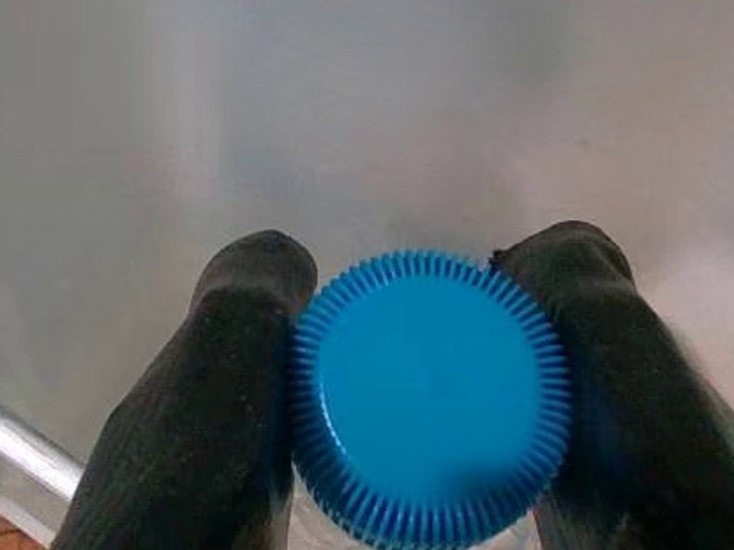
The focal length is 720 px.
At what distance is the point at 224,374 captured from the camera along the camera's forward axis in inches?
2.62

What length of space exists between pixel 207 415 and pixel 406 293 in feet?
0.079

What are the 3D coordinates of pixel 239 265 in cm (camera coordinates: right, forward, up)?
(-1.6, 8.5, 0.1)

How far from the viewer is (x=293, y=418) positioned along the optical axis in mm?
71

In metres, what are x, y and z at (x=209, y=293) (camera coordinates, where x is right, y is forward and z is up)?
(-0.018, 0.079, -0.002)

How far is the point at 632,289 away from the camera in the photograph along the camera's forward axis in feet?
0.265

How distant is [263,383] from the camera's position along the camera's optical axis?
2.65 inches

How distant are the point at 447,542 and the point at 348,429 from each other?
0.014m

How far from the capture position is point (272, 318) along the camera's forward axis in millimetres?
74

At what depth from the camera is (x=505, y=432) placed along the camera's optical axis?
69 mm

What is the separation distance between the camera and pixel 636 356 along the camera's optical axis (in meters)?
0.069

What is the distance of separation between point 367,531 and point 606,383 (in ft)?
0.088

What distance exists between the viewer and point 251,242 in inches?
3.67

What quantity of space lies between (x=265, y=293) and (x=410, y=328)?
0.017 m

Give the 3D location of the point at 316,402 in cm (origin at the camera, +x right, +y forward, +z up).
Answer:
(-0.5, 7.0, -1.2)

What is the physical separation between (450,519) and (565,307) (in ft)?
0.082

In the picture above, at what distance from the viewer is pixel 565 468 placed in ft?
0.243
